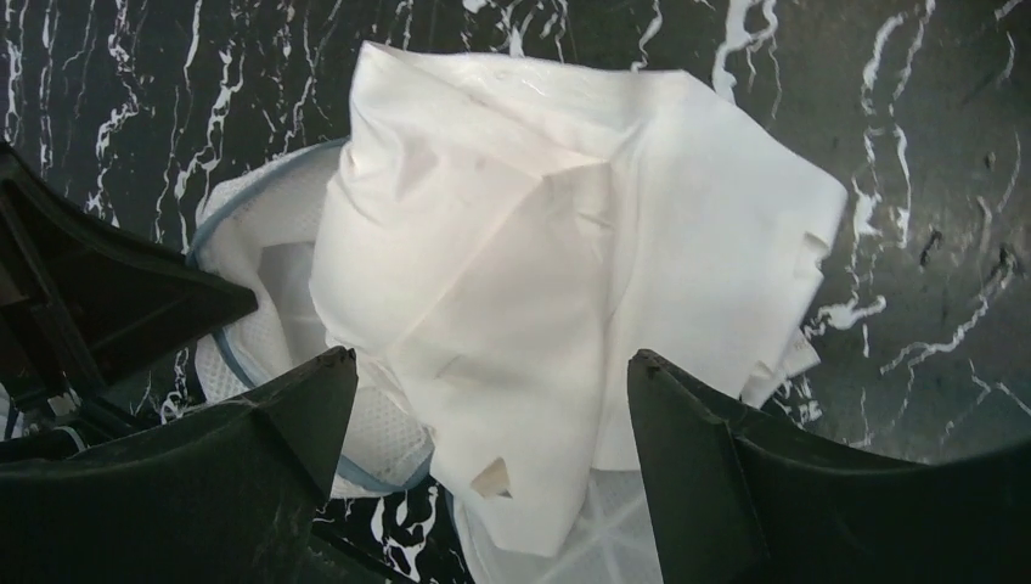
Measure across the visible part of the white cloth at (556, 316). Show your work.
True span: about 20.2 cm
Endpoints: (502, 547), (615, 71)
Span in the image = sqrt((615 - 502)^2 + (547 - 71)^2) = 489 px
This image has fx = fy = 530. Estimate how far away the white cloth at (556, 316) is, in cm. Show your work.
Distance = focal length * true span / span in the image = 530 * 20.2 / 489 = 21.9 cm
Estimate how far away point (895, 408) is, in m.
0.20
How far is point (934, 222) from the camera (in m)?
0.19
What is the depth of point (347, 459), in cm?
25.5
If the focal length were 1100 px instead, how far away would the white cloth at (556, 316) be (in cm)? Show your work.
Distance = focal length * true span / span in the image = 1100 * 20.2 / 489 = 45.4 cm
